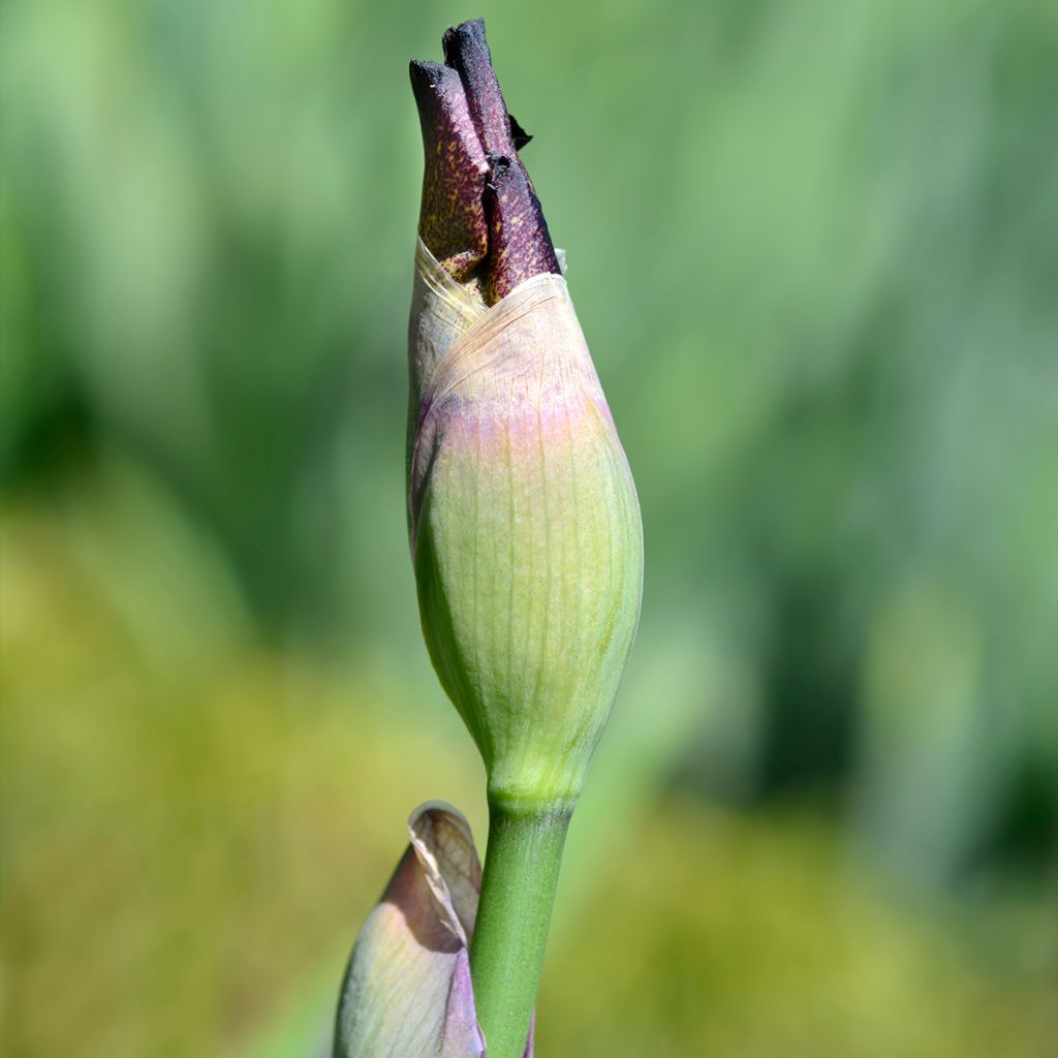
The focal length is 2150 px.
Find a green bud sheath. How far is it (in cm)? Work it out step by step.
Location: (520, 530)
Edge pixels: (423, 247), (554, 805)
Span in the image = √((554 - 423)² + (805 - 247)²) = 573 px
Physical span ≈ 5.4 cm
Depth = focal length · physical span / span in the image = 2150 · 5.4 / 573 = 20.3 cm
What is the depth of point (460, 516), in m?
0.201
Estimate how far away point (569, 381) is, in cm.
20.3
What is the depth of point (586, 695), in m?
0.206
